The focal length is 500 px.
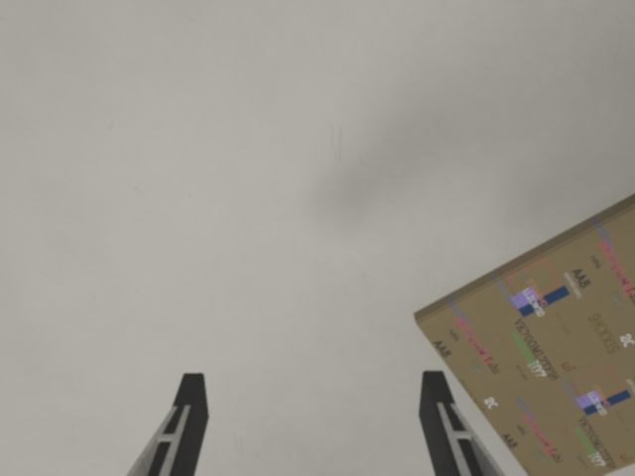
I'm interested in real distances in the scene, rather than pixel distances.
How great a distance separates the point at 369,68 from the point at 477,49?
47mm

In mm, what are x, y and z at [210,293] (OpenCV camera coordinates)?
(-59, 30, 276)

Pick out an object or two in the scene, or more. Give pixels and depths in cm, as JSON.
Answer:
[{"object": "book", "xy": [603, 330], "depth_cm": 26.1}]

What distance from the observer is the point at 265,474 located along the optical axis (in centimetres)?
33.0

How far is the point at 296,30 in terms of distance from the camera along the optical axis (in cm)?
22.0

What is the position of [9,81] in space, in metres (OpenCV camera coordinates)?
(-0.146, -0.074, 0.235)

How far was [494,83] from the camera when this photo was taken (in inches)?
8.84

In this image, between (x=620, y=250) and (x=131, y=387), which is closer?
(x=620, y=250)

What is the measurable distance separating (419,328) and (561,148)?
0.381ft

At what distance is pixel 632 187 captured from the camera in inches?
9.45

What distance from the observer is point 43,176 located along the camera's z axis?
25.4cm

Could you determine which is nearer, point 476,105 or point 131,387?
point 476,105

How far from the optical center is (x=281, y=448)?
320mm

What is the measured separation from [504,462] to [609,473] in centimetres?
6.4

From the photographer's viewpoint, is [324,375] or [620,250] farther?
[324,375]

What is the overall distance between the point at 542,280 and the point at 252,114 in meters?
0.163

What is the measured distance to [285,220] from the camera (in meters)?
0.256

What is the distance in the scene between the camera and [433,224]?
9.96 inches
